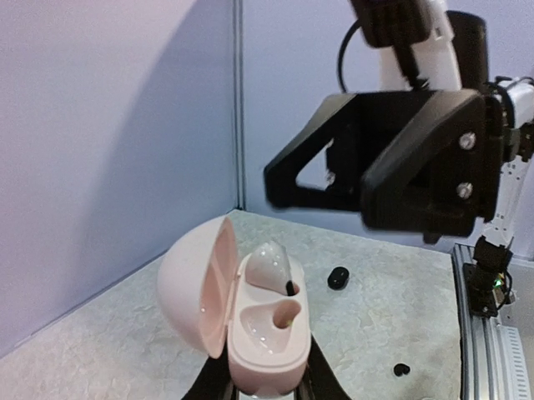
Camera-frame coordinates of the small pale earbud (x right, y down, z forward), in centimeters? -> (0.1, 2.1, 7.9)
